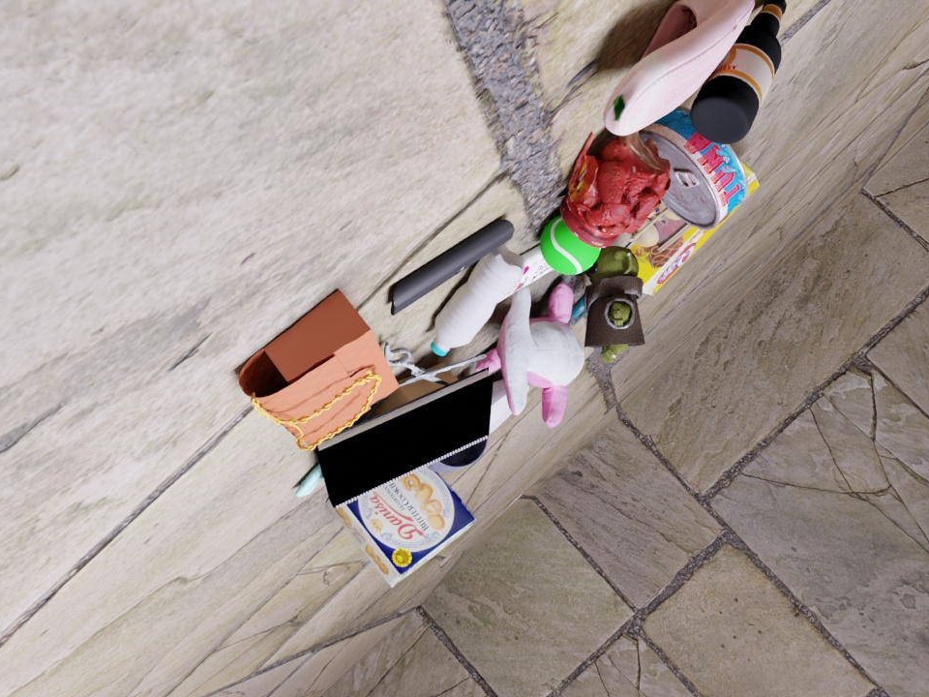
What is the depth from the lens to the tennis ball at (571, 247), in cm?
95.2
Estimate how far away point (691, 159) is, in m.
0.908
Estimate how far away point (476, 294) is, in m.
0.884
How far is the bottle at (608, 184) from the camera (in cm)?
88.5
